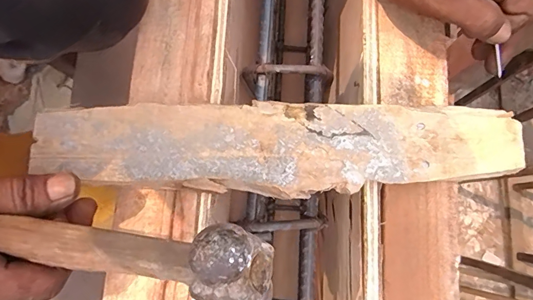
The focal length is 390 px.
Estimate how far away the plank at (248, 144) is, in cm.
27.6
